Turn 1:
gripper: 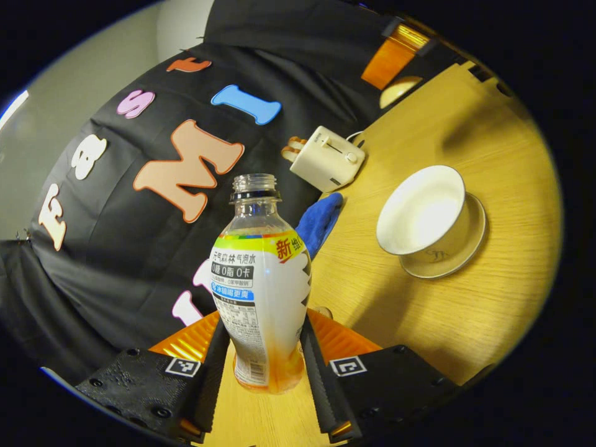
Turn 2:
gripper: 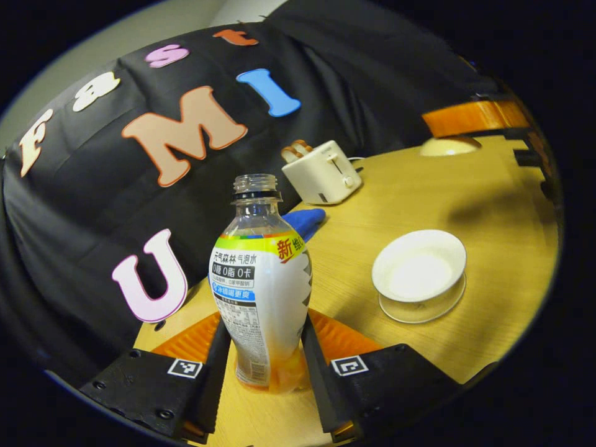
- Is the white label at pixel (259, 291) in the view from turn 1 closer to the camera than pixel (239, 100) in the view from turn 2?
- yep
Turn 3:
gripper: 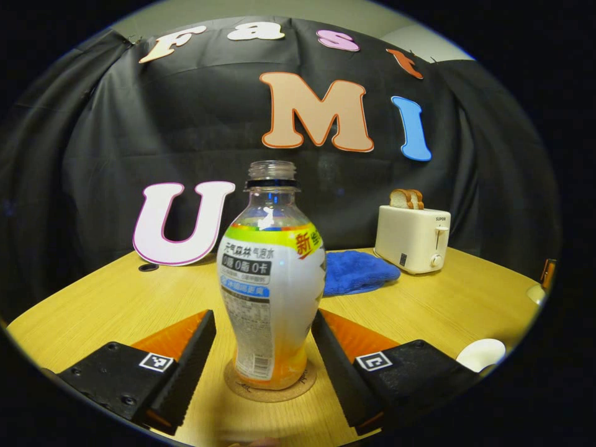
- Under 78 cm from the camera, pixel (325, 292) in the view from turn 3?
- yep
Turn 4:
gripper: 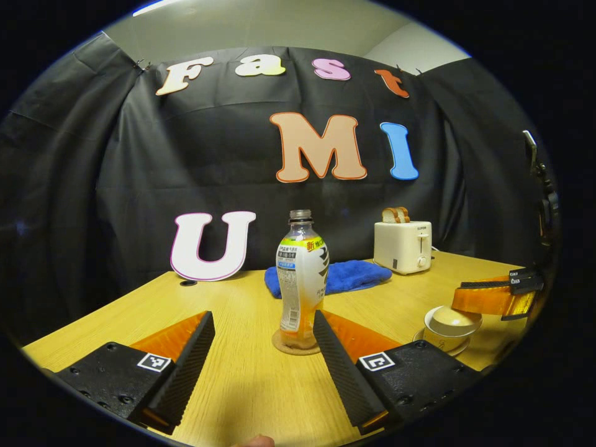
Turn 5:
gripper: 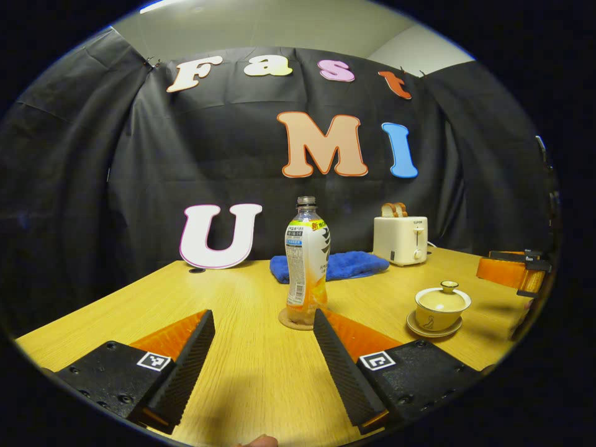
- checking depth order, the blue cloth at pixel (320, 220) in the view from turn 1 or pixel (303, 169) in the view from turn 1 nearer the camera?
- the blue cloth at pixel (320, 220) in the view from turn 1
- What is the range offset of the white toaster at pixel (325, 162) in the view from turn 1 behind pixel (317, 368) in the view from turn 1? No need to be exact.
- 42 cm
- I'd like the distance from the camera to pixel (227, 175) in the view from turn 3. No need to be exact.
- 54 cm
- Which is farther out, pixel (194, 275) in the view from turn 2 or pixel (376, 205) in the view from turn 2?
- pixel (194, 275) in the view from turn 2
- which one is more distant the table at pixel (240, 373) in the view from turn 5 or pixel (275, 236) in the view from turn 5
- pixel (275, 236) in the view from turn 5
